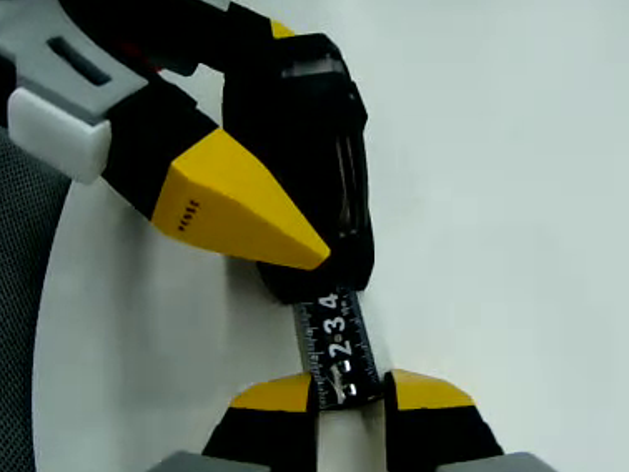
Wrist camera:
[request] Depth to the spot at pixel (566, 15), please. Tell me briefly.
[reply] 26.8 cm, roughly.
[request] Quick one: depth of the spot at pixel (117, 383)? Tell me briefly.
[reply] Somewhere near 13.9 cm.
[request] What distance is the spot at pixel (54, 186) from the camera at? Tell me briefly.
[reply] Looks like 21.9 cm.
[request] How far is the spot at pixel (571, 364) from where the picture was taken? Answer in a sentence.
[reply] It's roughly 11.1 cm from the lens.
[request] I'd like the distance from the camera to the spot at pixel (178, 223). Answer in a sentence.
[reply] That's 8.7 cm.
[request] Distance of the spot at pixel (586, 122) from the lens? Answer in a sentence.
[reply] It's about 17.8 cm away.
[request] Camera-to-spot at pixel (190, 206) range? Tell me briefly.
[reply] Somewhere near 8.3 cm.
